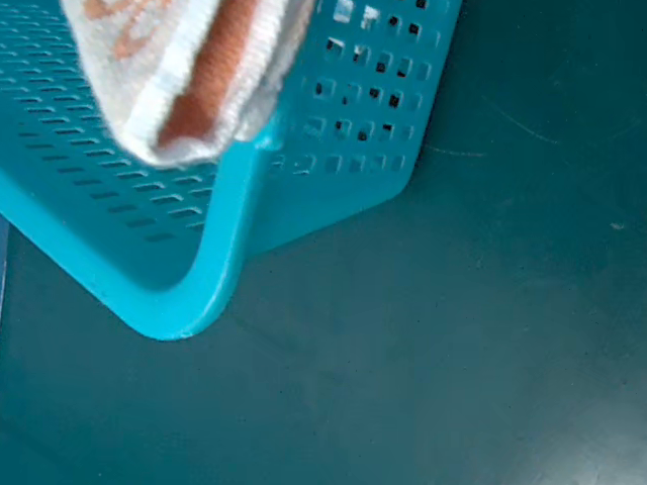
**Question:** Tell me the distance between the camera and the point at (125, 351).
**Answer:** 43.4 cm.

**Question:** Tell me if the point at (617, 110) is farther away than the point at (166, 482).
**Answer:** No.

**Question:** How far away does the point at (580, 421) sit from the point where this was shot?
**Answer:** 22.3 cm.

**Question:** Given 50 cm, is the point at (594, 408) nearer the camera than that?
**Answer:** Yes.

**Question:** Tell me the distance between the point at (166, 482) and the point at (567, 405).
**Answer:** 25.8 cm.

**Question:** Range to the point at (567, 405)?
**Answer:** 22.7 cm.

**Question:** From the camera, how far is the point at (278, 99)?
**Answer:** 17.8 cm.

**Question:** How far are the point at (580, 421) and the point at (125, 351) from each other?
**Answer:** 28.5 cm.

